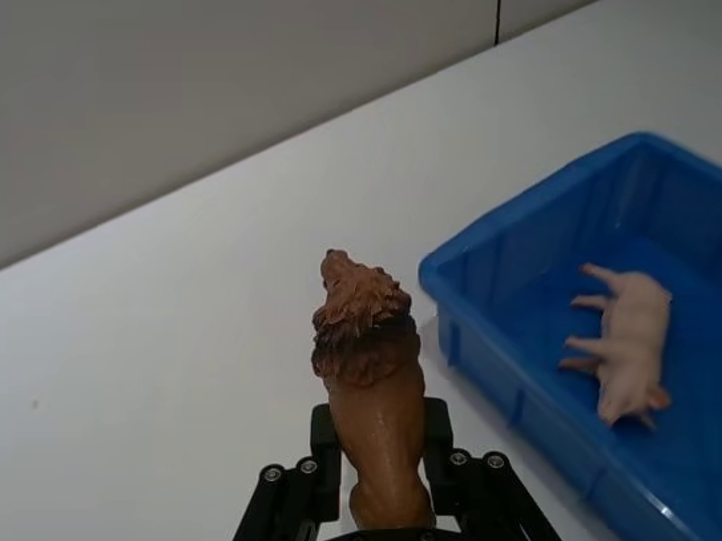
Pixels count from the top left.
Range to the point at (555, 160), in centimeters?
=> 41.3 centimeters.
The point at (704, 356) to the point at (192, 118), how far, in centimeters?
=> 39.4 centimeters.
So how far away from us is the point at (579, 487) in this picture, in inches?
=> 9.7 inches.
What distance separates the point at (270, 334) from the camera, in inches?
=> 13.0 inches.
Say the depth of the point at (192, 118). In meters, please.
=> 0.426 meters.
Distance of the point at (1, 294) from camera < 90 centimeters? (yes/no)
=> Yes.
